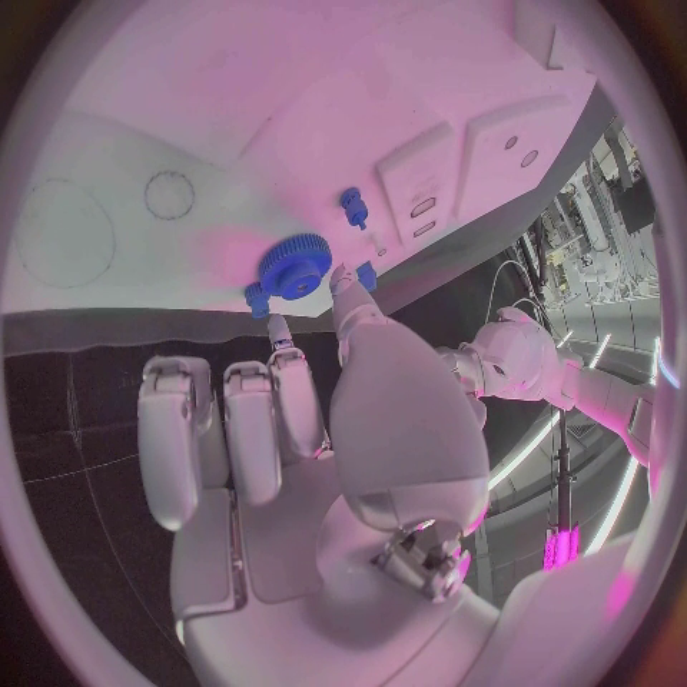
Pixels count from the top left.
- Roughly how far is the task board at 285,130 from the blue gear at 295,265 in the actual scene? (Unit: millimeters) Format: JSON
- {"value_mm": 80}
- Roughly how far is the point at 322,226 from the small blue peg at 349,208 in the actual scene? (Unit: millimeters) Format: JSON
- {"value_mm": 28}
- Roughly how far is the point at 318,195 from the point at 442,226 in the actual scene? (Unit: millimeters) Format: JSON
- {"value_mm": 152}
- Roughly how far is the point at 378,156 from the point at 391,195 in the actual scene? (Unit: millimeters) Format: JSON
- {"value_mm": 29}
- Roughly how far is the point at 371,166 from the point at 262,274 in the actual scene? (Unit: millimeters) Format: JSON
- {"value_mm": 94}
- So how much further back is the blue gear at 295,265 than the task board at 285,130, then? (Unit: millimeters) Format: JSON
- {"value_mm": 76}
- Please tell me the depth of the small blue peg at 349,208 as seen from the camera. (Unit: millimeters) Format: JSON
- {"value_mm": 110}
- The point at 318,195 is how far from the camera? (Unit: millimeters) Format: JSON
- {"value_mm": 102}
